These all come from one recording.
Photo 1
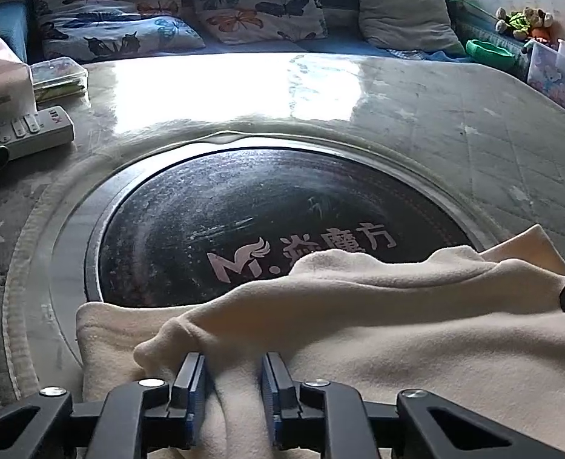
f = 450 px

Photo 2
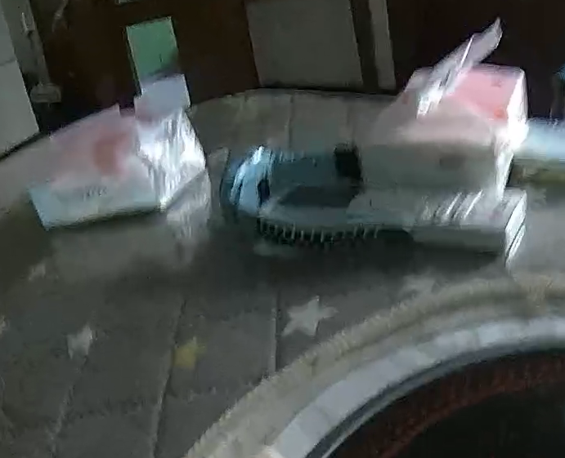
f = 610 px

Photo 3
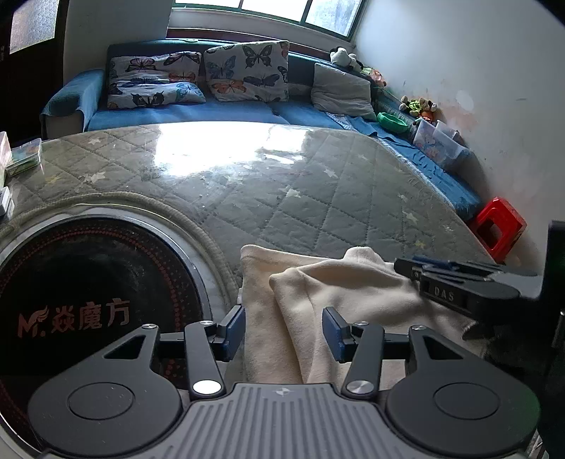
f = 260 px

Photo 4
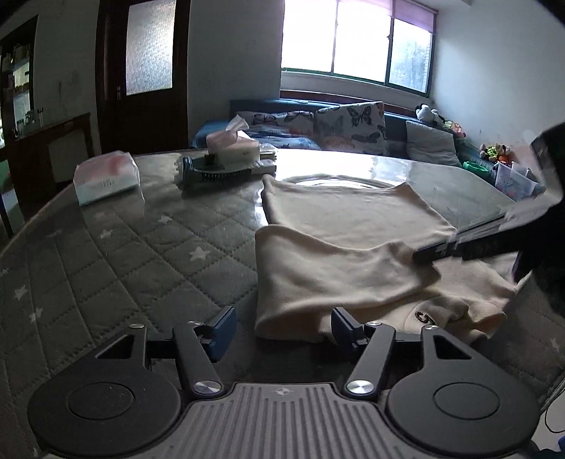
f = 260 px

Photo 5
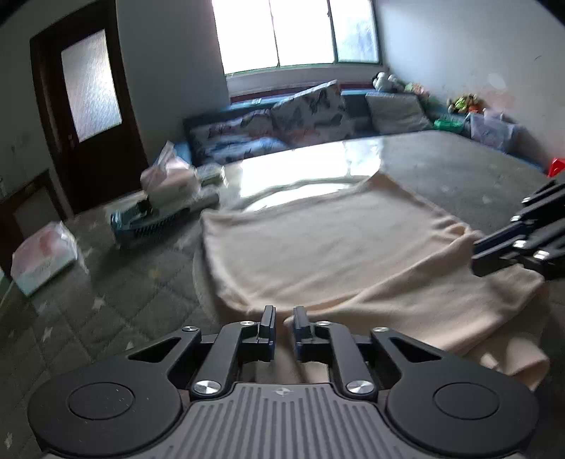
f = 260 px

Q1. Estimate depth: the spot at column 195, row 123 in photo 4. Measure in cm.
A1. approx. 194 cm

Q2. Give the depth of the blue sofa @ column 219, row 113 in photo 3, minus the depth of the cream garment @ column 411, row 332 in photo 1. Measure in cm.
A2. 110 cm

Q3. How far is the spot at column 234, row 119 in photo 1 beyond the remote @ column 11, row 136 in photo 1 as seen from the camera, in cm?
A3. approx. 10 cm

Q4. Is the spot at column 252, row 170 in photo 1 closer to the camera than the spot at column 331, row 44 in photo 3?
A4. yep

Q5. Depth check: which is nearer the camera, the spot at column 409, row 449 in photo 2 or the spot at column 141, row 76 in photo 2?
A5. the spot at column 409, row 449 in photo 2

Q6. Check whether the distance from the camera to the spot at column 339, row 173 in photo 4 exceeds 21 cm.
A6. yep

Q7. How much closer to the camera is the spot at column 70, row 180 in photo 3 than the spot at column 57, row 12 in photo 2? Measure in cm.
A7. 385 cm

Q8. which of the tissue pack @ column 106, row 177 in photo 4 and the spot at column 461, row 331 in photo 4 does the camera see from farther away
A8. the tissue pack @ column 106, row 177 in photo 4

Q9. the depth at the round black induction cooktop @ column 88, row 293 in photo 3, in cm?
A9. approx. 17 cm

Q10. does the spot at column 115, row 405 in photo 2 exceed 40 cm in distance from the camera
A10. nope

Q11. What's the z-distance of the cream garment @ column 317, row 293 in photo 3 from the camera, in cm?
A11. approx. 20 cm

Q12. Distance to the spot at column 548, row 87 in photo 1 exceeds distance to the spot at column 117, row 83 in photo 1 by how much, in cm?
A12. approx. 146 cm

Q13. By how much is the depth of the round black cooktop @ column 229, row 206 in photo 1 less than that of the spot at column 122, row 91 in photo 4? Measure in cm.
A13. 156 cm

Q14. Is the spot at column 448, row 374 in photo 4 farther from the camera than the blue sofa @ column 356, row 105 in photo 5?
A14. nope

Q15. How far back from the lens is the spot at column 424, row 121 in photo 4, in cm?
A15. approx. 214 cm

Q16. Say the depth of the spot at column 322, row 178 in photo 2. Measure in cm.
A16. approx. 40 cm

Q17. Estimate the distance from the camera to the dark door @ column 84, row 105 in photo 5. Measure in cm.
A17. approx. 163 cm

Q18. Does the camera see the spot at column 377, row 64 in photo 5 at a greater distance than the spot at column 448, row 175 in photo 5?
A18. yep

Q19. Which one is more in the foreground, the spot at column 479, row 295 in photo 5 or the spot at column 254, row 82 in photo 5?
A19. the spot at column 479, row 295 in photo 5

